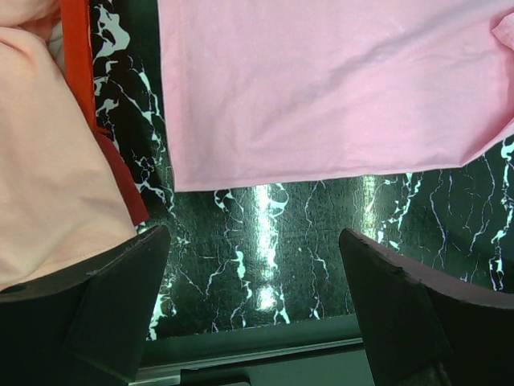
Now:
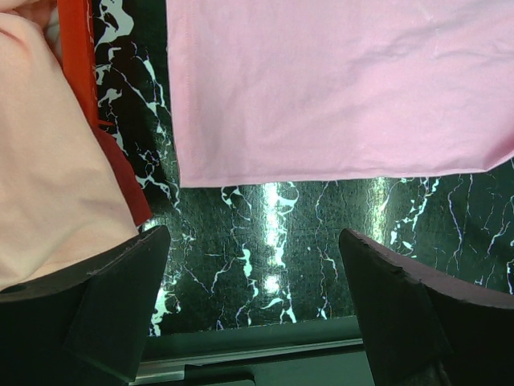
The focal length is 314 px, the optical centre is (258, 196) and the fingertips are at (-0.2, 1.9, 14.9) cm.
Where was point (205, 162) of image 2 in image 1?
[199, 167]
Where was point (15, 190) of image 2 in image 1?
[18, 191]
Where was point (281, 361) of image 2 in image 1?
[276, 363]
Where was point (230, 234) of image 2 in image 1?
[223, 236]
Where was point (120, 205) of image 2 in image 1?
[119, 204]
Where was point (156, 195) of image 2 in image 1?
[151, 200]
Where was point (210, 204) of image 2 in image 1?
[203, 208]
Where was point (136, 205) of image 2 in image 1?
[134, 206]
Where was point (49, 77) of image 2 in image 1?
[52, 85]
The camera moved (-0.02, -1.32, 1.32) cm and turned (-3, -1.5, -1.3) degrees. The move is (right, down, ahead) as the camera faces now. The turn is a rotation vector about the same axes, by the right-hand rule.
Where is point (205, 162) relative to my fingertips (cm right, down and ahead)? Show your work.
Same point in image 1: (199, 167)
Lens distortion: small
With the camera's turn undone = (199, 167) rotated by (3, 1.5, 1.3) degrees = (208, 149)
Parallax in y = 149 - 162 = -13 px
Pixels from centre = 149 - 196 = -47 px
Depth = (focal length * move down - pixels from centre * move ahead) / parallax = (314 * (-1.32) - (-47) * 1.32) / (-13) = (-414.48 - (-62.04)) / (-13) = -352.44 / (-13) = 27.1 cm
Right of the camera = (x - centre x) * depth / focal length = (205 - 258) * 27.1 / 314 = -4.6 cm
Down from the camera = (y - centre y) * depth / focal length = (162 - 196) * 27.1 / 314 = -2.9 cm
Offset = (right, down, depth) - fingertips = (-4.6, -2.9, 27.1) - (-0.2, 1.9, 14.9) = (-4.4, -4.8, 12.2) cm
Between the fingers? no
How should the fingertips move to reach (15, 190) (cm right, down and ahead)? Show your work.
Same point in image 1: (18, 191)
Lens distortion: small
With the camera's turn undone = (18, 191) rotated by (3, 1.5, 1.3) degrees = (31, 170)
Parallax in y = 170 - 190 = -20 px
Pixels from centre = 170 - 196 = -26 px
Depth = (focal length * move down - pixels from centre * move ahead) / parallax = (314 * (-1.32) - (-26) * 1.32) / (-20) = (-414.48 - (-34.32)) / (-20) = -380.16 / (-20) = 19.0 cm
Right of the camera ~ -14.9 cm
Down from the camera ~ -0.4 cm
Offset = (right, down, depth) - fingertips = (-14.9, -0.4, 19.0) - (-0.2, 1.9, 14.9) = (-14.7, -2.3, 4.1) cm
Between the fingers? no
